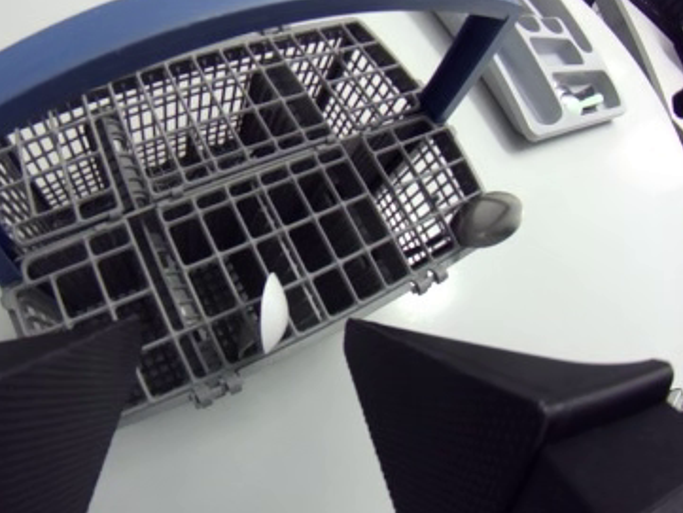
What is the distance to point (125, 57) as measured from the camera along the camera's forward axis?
0.229 ft

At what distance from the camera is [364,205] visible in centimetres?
18.9

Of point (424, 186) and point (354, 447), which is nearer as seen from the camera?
point (424, 186)

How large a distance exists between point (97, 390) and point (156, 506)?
199 mm

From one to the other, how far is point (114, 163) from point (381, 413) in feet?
0.471

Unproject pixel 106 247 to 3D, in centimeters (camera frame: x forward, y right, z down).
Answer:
(14.5, -8.8, -0.3)

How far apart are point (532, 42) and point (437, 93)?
1.186 ft

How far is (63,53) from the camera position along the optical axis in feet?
0.207

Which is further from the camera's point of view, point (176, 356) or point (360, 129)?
point (360, 129)

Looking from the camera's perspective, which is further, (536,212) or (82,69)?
(536,212)

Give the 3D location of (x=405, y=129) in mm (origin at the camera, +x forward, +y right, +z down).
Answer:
(211, 34, -63)

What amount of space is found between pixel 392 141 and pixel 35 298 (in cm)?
17.6

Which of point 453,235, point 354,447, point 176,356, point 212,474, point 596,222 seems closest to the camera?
point 176,356

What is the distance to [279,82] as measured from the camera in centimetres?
20.5

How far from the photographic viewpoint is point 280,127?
0.644 feet

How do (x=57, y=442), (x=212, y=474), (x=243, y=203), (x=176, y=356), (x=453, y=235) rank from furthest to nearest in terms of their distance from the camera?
(x=212, y=474)
(x=453, y=235)
(x=243, y=203)
(x=176, y=356)
(x=57, y=442)

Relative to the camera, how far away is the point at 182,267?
0.492 feet

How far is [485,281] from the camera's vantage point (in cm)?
35.0

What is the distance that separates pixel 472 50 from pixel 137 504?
308 millimetres

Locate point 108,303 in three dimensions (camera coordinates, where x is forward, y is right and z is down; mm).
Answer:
(135, -81, 18)

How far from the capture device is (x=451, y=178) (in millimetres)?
210

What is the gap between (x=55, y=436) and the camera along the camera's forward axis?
0.059 m
